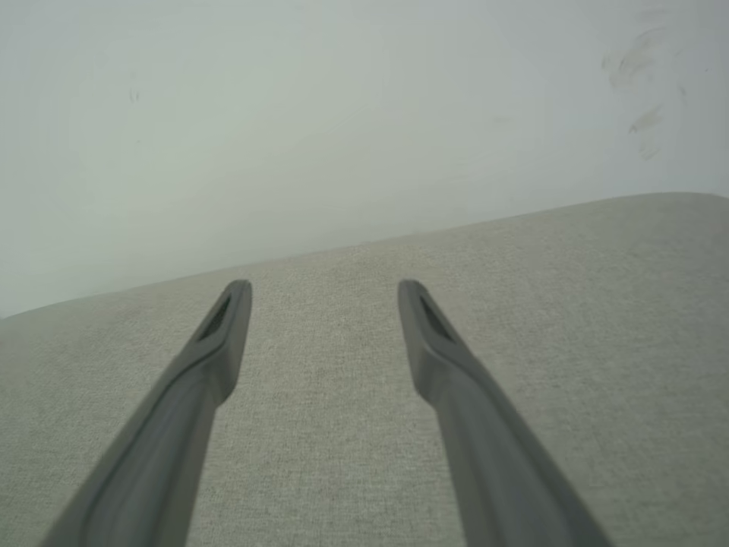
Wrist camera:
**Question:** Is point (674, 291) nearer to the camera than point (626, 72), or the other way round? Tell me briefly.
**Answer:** Of point (626, 72) and point (674, 291), the shallower in depth is point (674, 291).

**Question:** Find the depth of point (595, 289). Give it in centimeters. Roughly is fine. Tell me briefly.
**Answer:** The distance from the camera to point (595, 289) is 31 cm.

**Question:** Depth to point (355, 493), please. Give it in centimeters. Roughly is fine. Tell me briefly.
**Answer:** Point (355, 493) lies at roughly 20 cm from the camera.

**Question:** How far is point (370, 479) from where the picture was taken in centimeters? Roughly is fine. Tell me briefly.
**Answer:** The distance between the lens and point (370, 479) is 21 cm.

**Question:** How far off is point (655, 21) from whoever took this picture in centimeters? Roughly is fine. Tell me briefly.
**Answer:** The camera sees point (655, 21) at a depth of 51 cm.

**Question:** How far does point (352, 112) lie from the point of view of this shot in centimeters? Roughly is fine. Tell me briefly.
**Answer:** Looking through the camera, point (352, 112) is about 57 cm away.

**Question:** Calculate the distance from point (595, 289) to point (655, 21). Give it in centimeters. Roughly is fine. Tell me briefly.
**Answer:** The distance separating point (595, 289) and point (655, 21) is roughly 45 cm.

